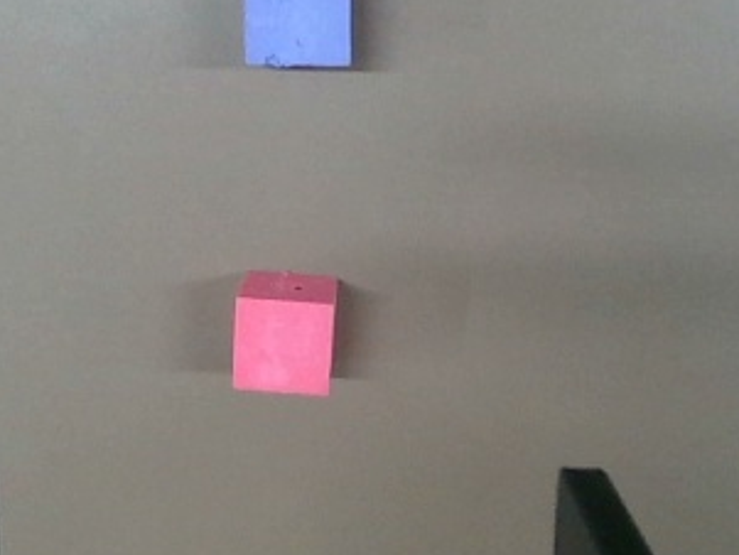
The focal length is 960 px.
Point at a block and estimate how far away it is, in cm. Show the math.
Pixel: (283, 349)
Opposite edges: (279, 392), (289, 272)
Apparent size = sqrt((289 - 279)^2 + (392 - 272)^2) = 120 px
Real size ≈ 7.7 cm
Depth = focal length * real size / apparent size = 960 * 7.7 / 120 = 61.6 cm
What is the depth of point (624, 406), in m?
0.640
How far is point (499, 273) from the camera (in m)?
0.629
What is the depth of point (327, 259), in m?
0.631
